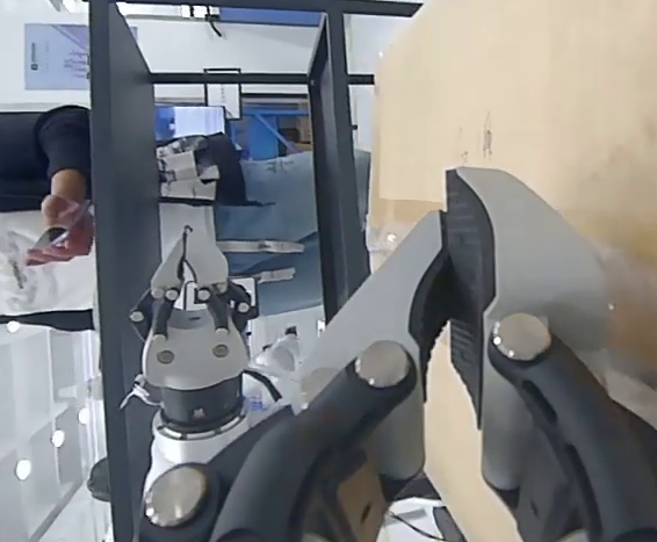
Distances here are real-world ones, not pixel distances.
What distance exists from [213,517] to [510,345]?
0.043 meters

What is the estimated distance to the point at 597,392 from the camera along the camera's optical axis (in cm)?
7.3

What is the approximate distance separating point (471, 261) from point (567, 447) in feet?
0.128

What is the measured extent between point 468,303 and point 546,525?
0.038 metres

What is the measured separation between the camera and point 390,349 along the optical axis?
0.089 meters

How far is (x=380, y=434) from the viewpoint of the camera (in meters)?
0.083

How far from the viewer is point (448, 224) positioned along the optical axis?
0.363ft

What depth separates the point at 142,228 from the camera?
3.226ft

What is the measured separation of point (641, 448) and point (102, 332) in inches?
32.88

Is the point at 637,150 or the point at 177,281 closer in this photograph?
the point at 637,150

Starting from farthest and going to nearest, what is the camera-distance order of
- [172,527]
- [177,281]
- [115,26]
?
[115,26]
[177,281]
[172,527]

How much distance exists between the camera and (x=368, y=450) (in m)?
0.083

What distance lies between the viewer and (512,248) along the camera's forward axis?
9.1cm

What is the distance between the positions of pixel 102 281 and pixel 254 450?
2.656ft

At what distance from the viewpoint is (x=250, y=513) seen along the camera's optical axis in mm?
72

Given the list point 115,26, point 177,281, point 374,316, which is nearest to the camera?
point 374,316

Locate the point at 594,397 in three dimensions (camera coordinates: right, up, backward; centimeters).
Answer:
(3.5, -1.8, -7.2)

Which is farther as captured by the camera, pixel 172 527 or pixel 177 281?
pixel 177 281

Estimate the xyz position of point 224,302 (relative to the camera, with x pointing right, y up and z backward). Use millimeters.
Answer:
(-78, -27, -477)

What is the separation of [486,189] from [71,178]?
1.008 m

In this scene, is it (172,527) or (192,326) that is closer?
(172,527)

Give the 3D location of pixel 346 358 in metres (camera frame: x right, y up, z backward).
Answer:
(0.003, -0.014, -0.093)

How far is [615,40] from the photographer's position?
0.115 meters
